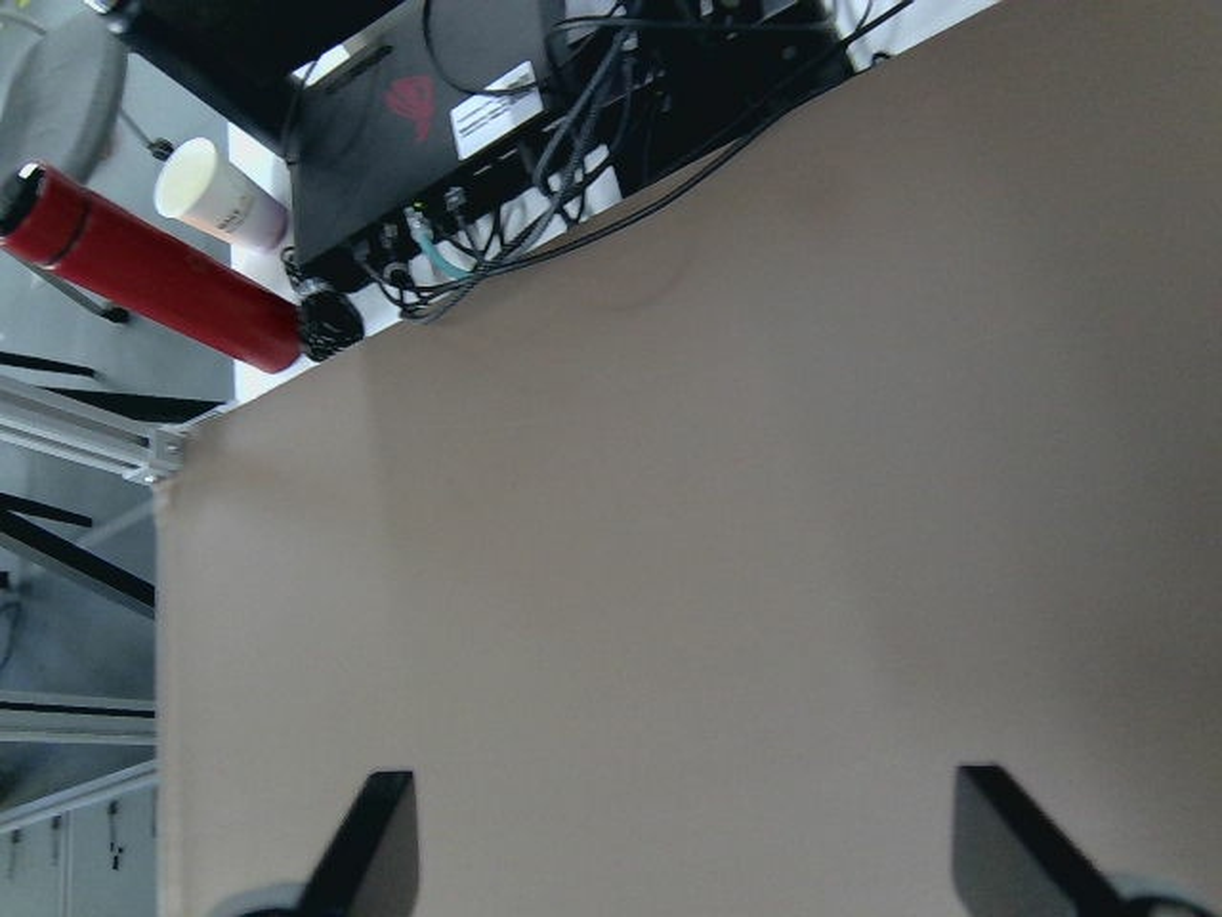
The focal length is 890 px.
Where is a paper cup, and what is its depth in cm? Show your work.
Location: (205, 191)
Edges: (166, 161), (266, 249)
Apparent span = sqrt((266 - 166)^2 + (249 - 161)^2) = 133 px
True span ≈ 11.8 cm
Depth = focal length * true span / apparent span = 890 * 11.8 / 133 = 79.0 cm
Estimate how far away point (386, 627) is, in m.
0.52
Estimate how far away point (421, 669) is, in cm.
50.5
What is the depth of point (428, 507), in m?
0.54
